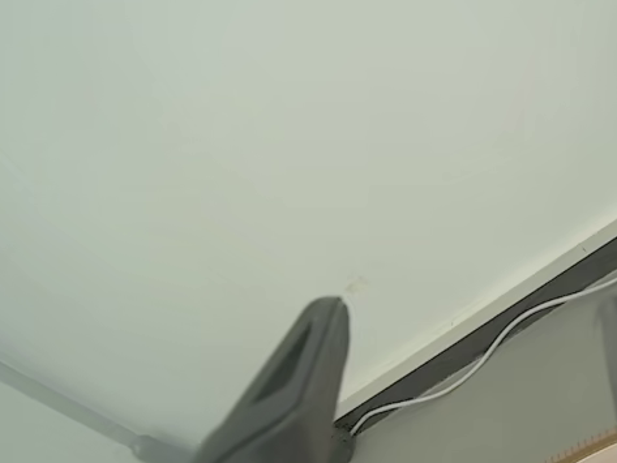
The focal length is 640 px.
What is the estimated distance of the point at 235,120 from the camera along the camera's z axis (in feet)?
2.176

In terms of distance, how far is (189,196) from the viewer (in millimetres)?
716

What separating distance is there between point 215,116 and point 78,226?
8.06 inches

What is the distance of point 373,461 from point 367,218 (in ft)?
1.080

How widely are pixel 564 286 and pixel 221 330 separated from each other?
41.5 centimetres

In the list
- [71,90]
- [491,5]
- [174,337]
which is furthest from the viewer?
[174,337]

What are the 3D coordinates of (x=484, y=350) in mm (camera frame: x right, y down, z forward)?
(218, 148, 776)

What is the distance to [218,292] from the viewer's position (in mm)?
785

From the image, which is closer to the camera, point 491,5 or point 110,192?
point 491,5

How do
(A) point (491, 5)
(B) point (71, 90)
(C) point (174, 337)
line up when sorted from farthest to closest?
(C) point (174, 337) → (B) point (71, 90) → (A) point (491, 5)

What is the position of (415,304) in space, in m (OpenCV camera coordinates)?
(0.128, 0.088, 0.768)

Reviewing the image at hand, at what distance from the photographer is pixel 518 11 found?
0.566 metres

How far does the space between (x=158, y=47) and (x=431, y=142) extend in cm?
26.6

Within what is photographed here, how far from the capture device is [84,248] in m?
0.765

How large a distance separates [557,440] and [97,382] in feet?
1.887

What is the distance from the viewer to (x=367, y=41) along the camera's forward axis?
1.975 feet

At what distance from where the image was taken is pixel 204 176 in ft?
2.301

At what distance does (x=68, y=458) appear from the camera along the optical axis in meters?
0.836

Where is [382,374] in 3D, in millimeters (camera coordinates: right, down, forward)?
(96, 186, 827)

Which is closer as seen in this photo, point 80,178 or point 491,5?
point 491,5

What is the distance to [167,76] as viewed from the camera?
0.645 metres

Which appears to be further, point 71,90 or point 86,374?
point 86,374

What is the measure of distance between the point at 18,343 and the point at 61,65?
0.367 metres
